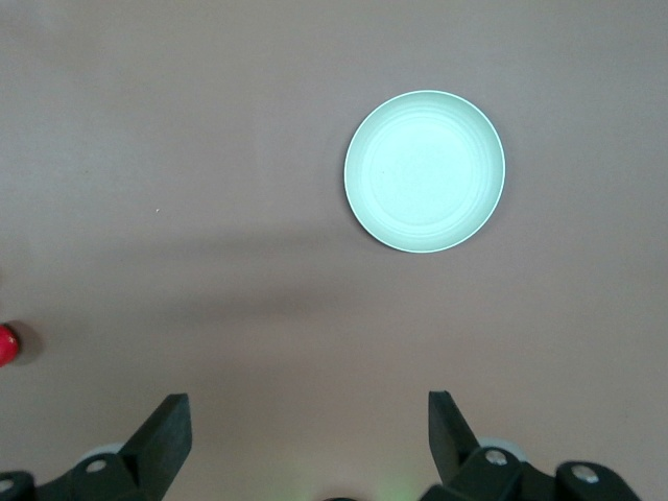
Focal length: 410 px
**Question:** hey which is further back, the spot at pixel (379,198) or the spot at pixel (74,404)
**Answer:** spot at pixel (74,404)

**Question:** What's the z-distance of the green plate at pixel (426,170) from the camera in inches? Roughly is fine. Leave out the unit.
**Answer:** 23

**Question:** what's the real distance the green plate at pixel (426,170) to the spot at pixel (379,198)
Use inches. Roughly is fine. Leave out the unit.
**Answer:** 3

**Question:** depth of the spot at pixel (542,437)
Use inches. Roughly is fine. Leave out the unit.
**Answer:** 26

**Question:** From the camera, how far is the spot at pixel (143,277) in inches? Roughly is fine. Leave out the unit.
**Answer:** 25

